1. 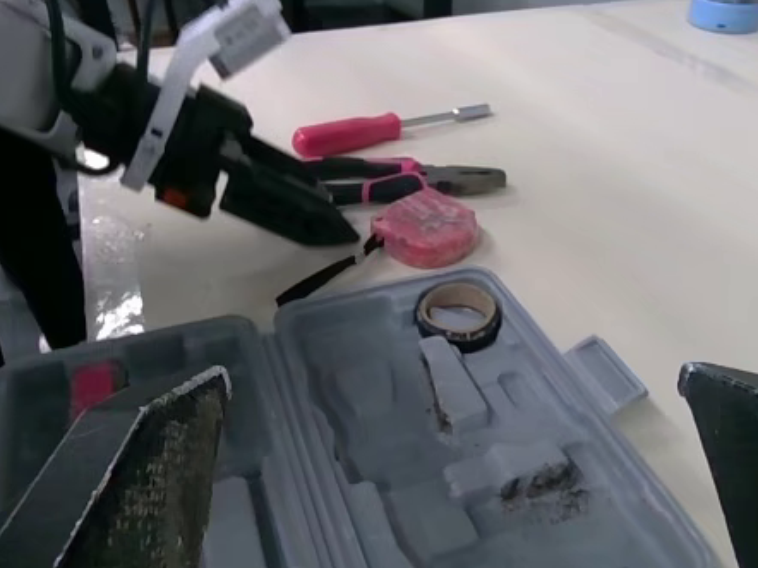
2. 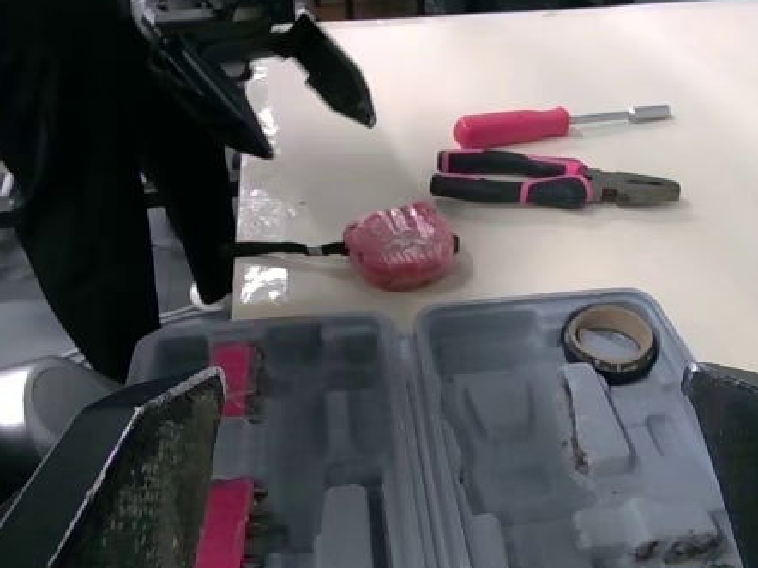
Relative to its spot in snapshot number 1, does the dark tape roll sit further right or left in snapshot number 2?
Right
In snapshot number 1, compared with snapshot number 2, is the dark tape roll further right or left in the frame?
Left
